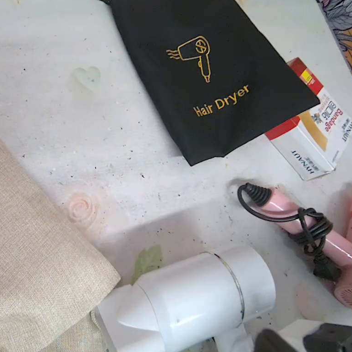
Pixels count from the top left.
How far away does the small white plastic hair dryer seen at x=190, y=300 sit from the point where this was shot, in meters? Around 0.293 meters
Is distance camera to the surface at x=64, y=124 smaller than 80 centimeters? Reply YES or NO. YES
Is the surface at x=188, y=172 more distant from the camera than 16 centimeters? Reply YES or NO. YES
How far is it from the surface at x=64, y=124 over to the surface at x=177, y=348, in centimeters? Around 24.2 centimeters
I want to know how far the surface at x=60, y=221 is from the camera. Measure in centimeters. Around 29.7 centimeters
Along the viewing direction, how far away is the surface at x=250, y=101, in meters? Around 0.439 meters
